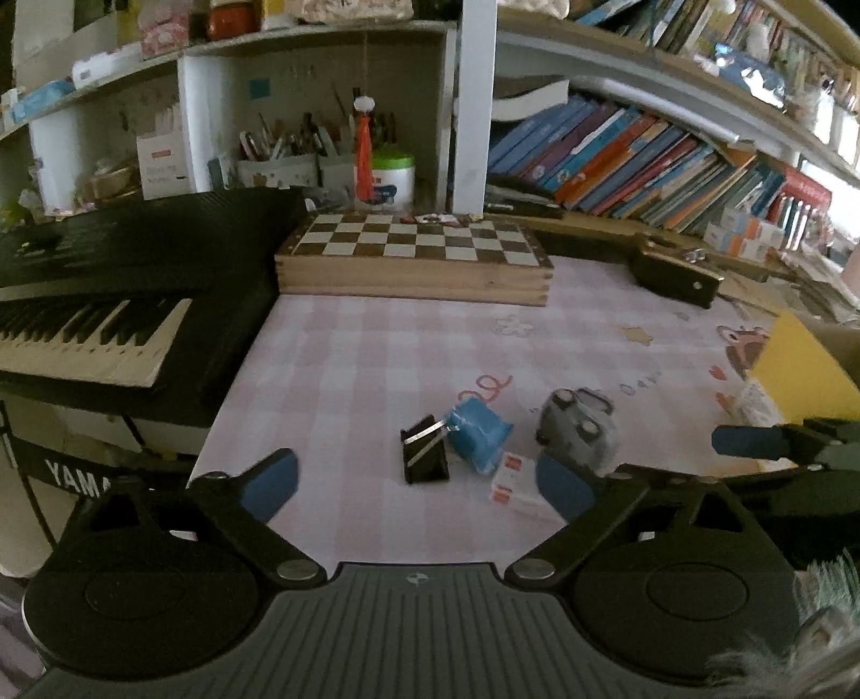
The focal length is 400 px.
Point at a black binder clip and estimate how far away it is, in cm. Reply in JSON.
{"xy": [425, 457], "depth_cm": 24.7}
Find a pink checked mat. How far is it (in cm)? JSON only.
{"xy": [377, 350], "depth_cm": 34.3}
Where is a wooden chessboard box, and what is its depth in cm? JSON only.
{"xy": [414, 258], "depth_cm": 38.4}
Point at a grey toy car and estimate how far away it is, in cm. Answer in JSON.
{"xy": [578, 430], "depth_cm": 22.9}
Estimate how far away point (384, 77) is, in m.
0.591
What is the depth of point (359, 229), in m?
0.438
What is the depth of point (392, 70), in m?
0.583
